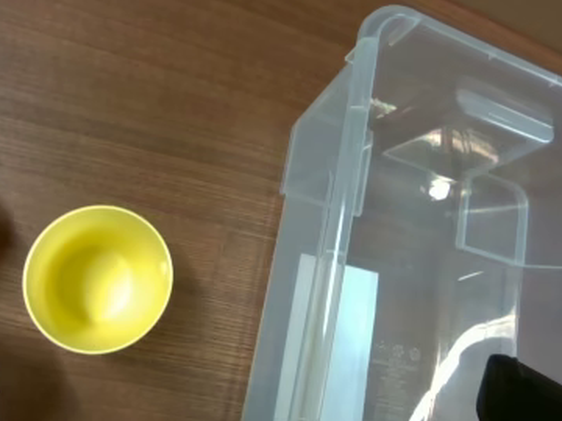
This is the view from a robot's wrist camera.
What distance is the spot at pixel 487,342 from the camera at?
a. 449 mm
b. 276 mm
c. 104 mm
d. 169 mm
a
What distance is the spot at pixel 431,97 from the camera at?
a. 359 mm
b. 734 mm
a
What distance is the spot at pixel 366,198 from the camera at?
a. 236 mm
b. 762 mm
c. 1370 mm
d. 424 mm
d
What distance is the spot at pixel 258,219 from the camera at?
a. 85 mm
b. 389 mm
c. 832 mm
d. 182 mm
b
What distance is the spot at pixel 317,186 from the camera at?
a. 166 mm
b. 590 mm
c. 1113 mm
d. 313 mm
d
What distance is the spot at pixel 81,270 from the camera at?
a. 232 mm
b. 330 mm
b
